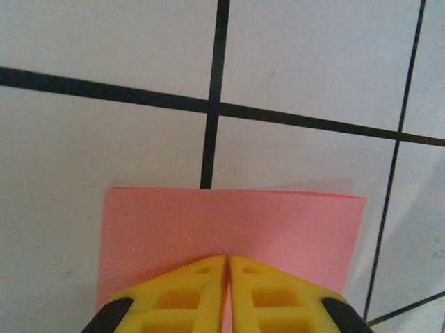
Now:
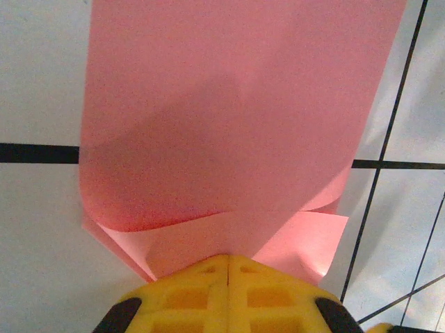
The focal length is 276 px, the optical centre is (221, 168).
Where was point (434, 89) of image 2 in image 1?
[413, 245]
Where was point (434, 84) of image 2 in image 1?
[411, 241]
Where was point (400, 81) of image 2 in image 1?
[373, 257]
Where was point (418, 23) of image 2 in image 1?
[384, 210]
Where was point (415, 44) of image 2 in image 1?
[384, 224]
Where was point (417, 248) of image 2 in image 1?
out of view
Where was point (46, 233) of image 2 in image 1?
out of view
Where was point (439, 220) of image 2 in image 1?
out of view
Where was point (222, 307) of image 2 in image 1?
on the gripper
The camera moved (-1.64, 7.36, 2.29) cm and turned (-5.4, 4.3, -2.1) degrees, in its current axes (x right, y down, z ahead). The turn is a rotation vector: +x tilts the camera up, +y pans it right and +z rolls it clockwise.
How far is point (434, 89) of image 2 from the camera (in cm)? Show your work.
Match in image 1: (413, 245)
Lens distortion: small
Without the rotation = (413, 245) rotated by (5.4, -4.3, 2.1) degrees = (378, 221)
Shift in y = 221 − 89 = 132 px
Pixels from centre = 221 − 168 = 53 px
Depth = (focal length × move down − pixels from centre × move ahead) / shift = (276 × 7.36 − 53 × 2.29) / 132 = (2031.36 − 121.37) / 132 = 1909.99 / 132 = 14.5 cm
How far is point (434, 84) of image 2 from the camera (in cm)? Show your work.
Match in image 1: (411, 241)
Lens distortion: small
Without the rotation = (411, 241) rotated by (5.4, -4.3, 2.1) degrees = (376, 217)
Shift in y = 217 − 84 = 133 px
Pixels from centre = 217 − 168 = 49 px
Depth = (focal length × move down − pixels from centre × move ahead) / shift = (276 × 7.36 − 49 × 2.29) / 133 = (2031.36 − 112.21) / 133 = 1919.15 / 133 = 14.4 cm
